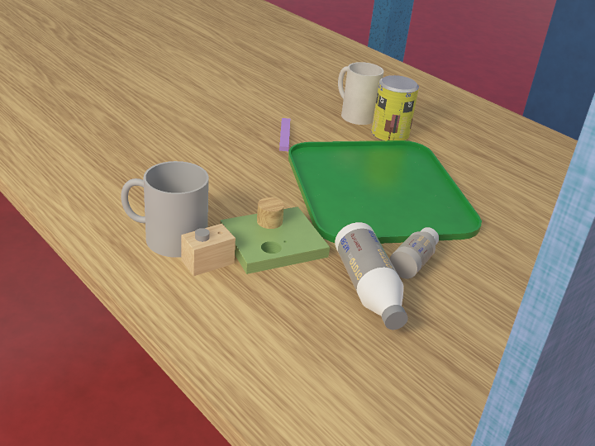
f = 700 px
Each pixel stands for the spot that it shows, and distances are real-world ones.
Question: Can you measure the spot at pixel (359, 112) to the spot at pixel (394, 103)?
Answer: 105 millimeters

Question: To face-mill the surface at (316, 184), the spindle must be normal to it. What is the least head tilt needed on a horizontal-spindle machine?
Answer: 90°

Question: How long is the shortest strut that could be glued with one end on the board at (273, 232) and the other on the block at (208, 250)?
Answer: 8 millimeters

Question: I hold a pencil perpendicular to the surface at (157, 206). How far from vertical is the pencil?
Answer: 90°

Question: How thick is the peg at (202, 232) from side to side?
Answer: 19 millimeters

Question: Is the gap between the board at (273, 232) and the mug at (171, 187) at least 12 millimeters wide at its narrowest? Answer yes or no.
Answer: Yes

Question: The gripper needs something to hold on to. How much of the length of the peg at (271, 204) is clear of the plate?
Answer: 30 millimeters

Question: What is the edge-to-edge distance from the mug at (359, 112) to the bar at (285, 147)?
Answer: 113 millimeters

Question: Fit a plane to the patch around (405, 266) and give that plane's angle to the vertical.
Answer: 0°

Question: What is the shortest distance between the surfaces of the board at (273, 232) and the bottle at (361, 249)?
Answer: 8 millimeters

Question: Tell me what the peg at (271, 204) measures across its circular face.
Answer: 39 millimeters

